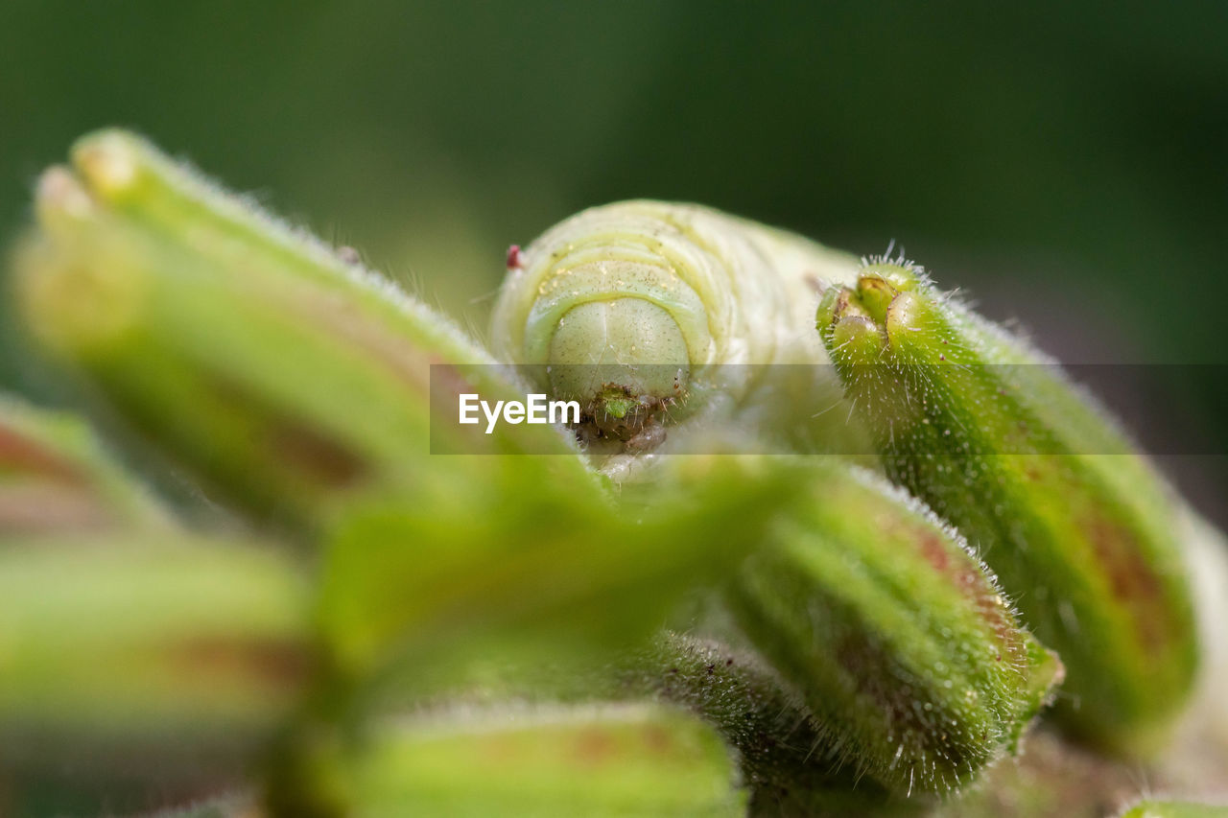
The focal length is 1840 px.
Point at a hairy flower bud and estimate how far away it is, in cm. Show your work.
Pixel: (1028, 490)
Edge pixels: (862, 272), (1183, 700)
Size in pixels = sqrt((1183 - 862)^2 + (700 - 272)^2) = 535 px
Physical size ≈ 1.5 cm
Distance = focal length * physical size / size in pixels = 1840 * 1.5 / 535 = 5.2 cm
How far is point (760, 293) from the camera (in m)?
0.062
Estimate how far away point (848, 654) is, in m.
0.044
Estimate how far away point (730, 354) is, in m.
0.059
